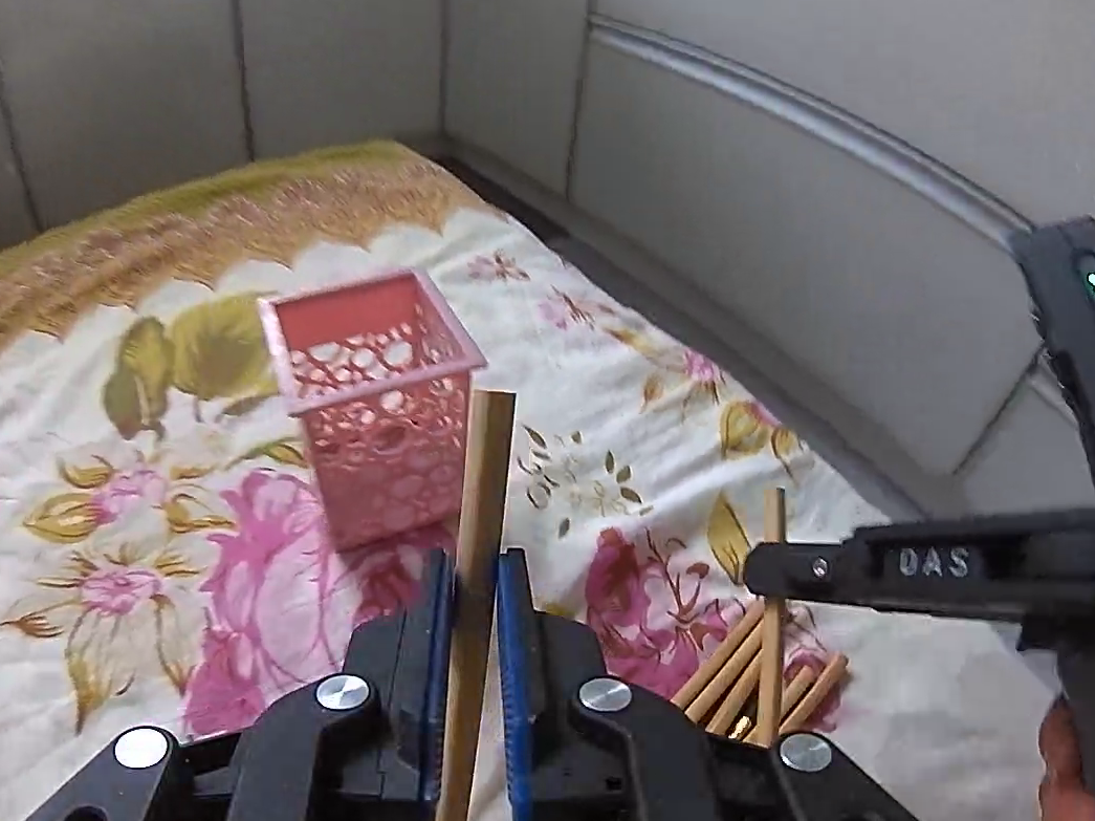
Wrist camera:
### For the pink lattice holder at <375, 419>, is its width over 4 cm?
yes

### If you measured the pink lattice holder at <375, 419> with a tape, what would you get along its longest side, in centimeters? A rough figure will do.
12 cm

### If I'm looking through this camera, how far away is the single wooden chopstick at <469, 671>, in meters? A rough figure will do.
0.12 m

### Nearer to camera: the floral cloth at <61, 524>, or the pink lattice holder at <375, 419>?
the pink lattice holder

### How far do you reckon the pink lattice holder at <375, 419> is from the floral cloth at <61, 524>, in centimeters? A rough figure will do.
20 cm

